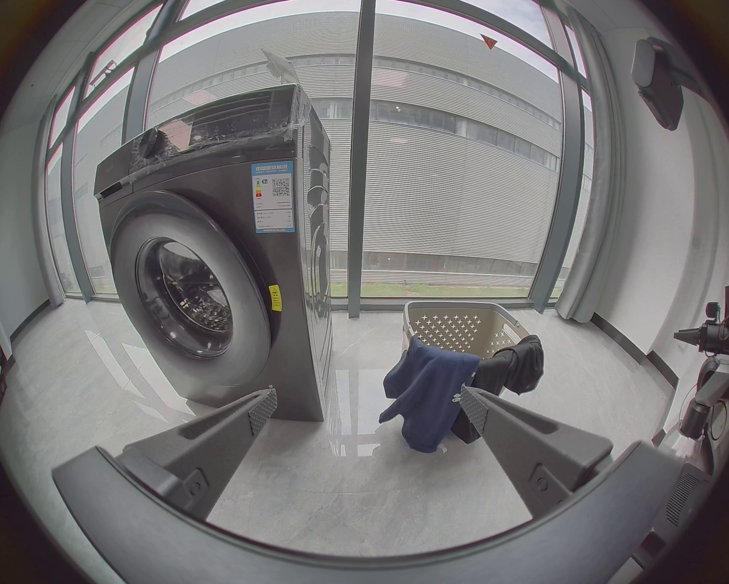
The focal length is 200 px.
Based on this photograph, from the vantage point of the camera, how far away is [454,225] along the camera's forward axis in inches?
43.22

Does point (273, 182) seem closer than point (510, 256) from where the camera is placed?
Yes

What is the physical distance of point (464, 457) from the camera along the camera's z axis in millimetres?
459

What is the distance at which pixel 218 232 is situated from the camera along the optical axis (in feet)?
0.821

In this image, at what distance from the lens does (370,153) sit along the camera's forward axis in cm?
89.3

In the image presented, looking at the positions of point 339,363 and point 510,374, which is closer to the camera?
point 510,374

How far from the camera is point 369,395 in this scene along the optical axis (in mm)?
691

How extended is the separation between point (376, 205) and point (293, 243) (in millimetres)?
839

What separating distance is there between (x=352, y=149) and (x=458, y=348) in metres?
0.951

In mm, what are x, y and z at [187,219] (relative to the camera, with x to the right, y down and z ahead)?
(-281, -115, 239)

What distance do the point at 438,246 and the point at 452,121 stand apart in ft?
2.424

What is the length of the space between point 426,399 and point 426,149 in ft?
3.727

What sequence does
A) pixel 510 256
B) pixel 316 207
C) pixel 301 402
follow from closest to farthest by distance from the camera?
pixel 316 207 → pixel 301 402 → pixel 510 256

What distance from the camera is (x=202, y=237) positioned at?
0.843 ft

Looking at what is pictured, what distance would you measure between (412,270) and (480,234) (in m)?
0.505

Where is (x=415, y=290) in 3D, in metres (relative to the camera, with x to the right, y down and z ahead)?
(0.336, -0.009, 1.283)

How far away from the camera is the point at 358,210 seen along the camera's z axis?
878mm

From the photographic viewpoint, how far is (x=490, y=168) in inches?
36.93

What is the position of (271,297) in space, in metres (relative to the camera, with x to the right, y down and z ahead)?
(-0.172, 0.011, 0.347)

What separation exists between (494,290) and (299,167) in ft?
5.047

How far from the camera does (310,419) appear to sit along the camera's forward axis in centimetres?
55.8

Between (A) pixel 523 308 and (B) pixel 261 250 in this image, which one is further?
(A) pixel 523 308

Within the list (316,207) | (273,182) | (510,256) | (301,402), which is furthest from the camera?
(510,256)
